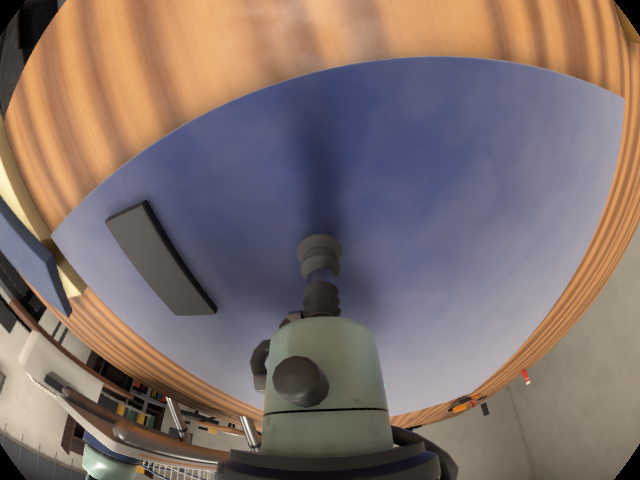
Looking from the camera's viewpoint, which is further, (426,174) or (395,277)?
(395,277)

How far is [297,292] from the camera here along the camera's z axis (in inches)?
6.59

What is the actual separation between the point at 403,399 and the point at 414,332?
0.382 m

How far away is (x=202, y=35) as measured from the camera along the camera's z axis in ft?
0.242

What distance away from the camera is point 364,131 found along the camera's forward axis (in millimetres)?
100

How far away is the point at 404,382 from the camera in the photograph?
1.103 ft

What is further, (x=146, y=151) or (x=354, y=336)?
(x=146, y=151)

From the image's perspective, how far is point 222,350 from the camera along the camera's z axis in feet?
0.766

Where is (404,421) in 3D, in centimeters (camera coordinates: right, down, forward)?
(47.8, 102.6, 94.4)

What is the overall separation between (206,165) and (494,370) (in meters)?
0.736

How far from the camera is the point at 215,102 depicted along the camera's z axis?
9.8 cm

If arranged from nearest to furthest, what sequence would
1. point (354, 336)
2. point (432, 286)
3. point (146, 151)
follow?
point (354, 336)
point (146, 151)
point (432, 286)

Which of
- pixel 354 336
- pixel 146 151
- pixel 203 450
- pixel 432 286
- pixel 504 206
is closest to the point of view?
pixel 354 336

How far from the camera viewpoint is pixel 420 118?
0.311 ft

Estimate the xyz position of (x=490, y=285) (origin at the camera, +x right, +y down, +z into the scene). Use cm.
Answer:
(16.7, 4.5, 17.8)

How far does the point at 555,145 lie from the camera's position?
92 millimetres

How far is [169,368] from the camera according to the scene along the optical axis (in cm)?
34.2

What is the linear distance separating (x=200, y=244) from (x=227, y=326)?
4.00 inches

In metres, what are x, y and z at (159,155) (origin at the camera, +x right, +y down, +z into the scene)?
(-0.090, -0.047, 0.100)

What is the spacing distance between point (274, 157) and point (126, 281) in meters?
0.191

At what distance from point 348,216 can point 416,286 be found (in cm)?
8.9

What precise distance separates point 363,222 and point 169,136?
0.394 ft
